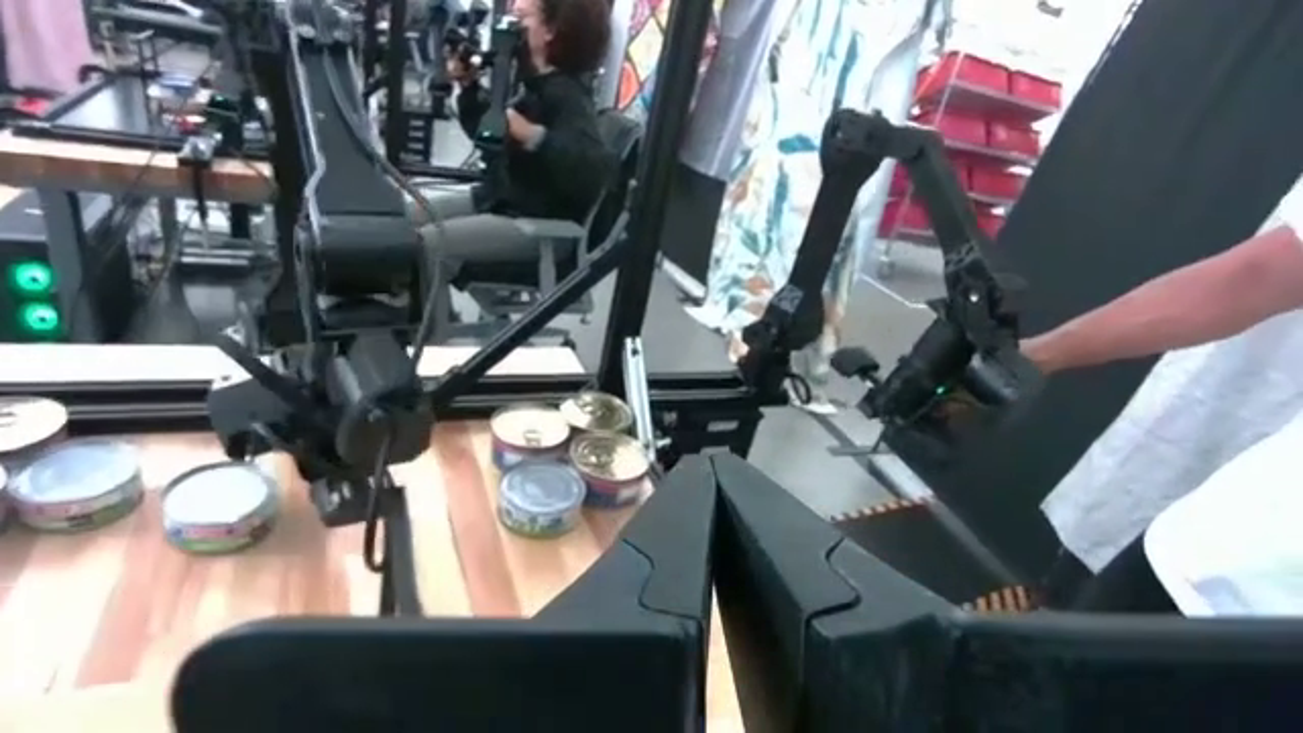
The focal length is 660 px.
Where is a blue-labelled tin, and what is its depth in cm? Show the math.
Pixel: (526, 426)
Edges: (494, 438), (569, 433)
Size in pixels = sqrt((569 - 494)**2 + (438 - 433)**2) = 75 px
True size ~ 8.0 cm
Distance = focal length * true size / size in pixels = 660 * 8.0 / 75 = 70.4 cm
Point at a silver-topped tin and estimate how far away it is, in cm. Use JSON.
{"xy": [78, 489], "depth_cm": 52.7}
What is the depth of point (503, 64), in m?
1.748
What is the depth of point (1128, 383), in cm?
167.0
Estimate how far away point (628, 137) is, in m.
2.247
